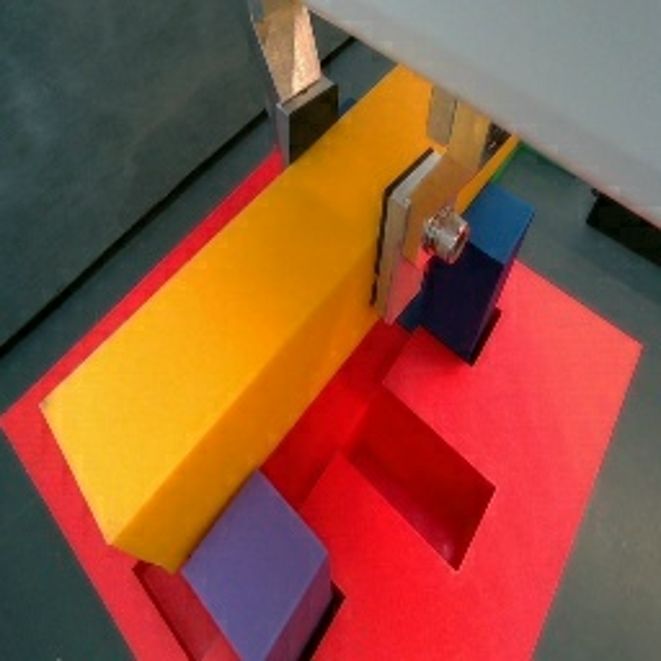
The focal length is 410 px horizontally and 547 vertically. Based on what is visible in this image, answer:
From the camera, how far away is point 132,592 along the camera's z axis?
16.2 cm

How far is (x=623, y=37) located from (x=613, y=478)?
24.1 centimetres

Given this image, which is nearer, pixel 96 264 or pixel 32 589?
pixel 32 589

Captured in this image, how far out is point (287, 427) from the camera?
0.134 meters

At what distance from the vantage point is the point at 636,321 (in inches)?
10.83

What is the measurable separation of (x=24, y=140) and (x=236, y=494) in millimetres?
272

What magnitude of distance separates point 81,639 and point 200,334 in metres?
0.176

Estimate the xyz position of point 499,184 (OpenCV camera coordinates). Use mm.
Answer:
(149, -94, 339)

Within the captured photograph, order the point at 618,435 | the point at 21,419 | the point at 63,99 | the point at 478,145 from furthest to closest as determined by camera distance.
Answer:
the point at 63,99, the point at 618,435, the point at 21,419, the point at 478,145

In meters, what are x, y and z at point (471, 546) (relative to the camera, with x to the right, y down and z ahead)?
(0.061, 0.066, 0.166)

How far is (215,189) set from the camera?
345 mm

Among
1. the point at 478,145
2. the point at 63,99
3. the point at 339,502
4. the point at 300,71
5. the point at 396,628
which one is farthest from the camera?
the point at 63,99

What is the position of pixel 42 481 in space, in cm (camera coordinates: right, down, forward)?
(-12.8, 5.1, 18.3)

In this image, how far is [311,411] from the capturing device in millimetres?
206

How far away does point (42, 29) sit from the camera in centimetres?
28.1

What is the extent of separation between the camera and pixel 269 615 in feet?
0.356

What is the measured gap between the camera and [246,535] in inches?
4.62

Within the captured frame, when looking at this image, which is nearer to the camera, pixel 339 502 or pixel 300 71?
pixel 300 71

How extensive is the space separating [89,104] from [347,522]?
290 millimetres

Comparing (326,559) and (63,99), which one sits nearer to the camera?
(326,559)

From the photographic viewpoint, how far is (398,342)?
22.2 centimetres

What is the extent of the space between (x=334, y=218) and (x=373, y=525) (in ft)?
0.333
